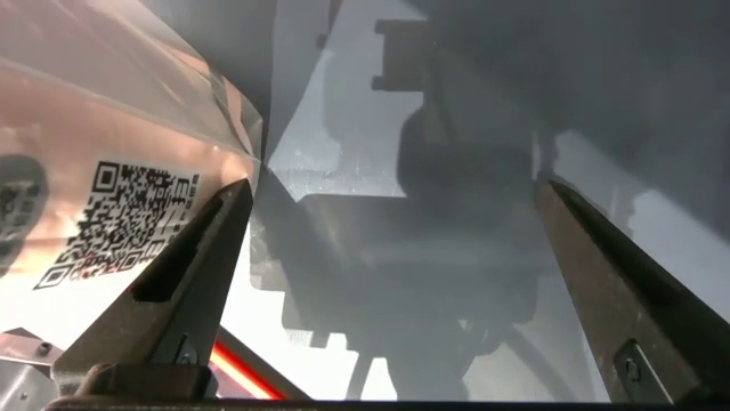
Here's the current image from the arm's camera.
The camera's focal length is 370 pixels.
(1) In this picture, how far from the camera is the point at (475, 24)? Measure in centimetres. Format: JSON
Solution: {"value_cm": 13.0}
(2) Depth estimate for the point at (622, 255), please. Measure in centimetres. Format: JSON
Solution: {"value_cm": 8.5}
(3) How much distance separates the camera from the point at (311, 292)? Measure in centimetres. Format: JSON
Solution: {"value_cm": 14.2}
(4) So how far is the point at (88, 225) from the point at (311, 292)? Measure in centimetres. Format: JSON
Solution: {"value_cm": 8.0}
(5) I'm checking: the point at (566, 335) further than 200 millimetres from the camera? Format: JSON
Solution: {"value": false}
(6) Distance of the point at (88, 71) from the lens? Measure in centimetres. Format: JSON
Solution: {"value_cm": 7.2}
